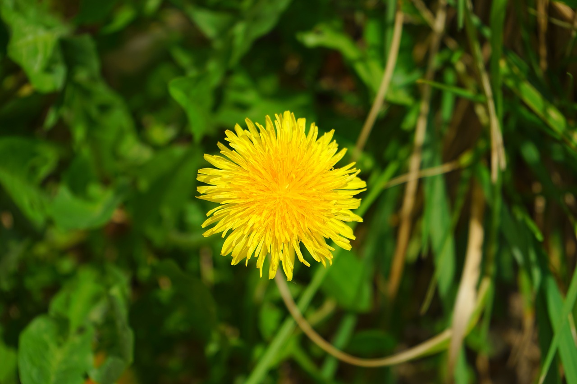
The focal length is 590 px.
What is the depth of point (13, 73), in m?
0.210
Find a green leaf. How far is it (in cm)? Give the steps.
Position in the image: (366, 60)
Edges: (299, 33), (413, 101)
Apparent span = √((413 - 299)² + (101 - 33)²) = 133 px
True span ≈ 4.1 cm
Distance from the camera = focal length × true span / apparent span = 590 × 4.1 / 133 = 18.2 cm
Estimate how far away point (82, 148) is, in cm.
19.9
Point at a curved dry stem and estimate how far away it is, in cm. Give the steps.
Position in the image: (381, 361)
Edges: (299, 326), (469, 330)
Apparent span = √((469 - 299)² + (330 - 326)²) = 170 px
True span ≈ 5.1 cm
Distance from the camera = focal length × true span / apparent span = 590 × 5.1 / 170 = 17.7 cm
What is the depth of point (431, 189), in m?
0.185
